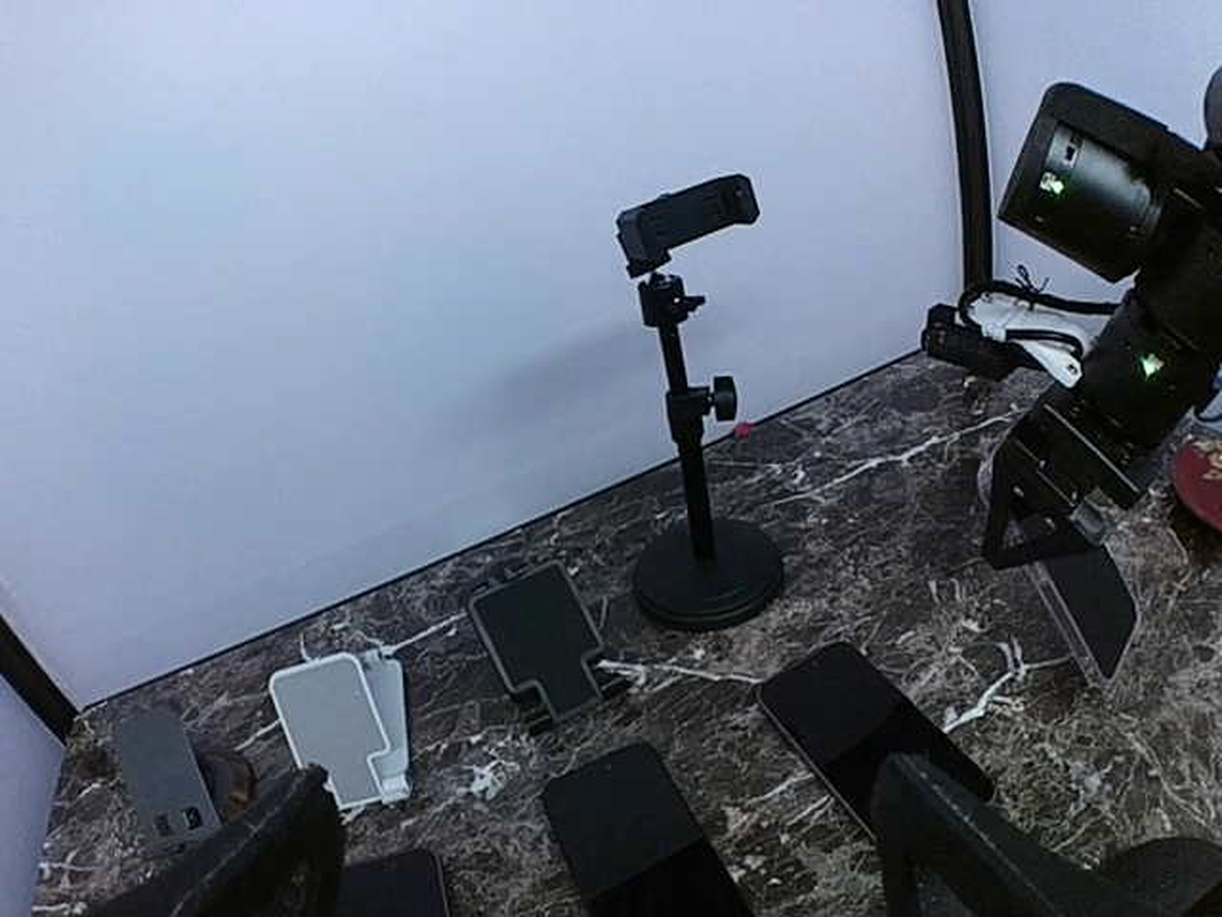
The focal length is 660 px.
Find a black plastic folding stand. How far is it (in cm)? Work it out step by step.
Location: (531, 621)
Opposite edges: (494, 668), (589, 615)
Apparent size = sqrt((589 - 494)^2 + (668 - 615)^2) = 109 px
Real size ≈ 6.9 cm
Distance = focal length * real size / apparent size = 660 * 6.9 / 109 = 41.8 cm
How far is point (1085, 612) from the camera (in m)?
0.276
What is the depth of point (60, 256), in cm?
38.0
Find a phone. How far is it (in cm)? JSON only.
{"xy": [833, 705], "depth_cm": 34.1}
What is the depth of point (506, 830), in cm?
32.9
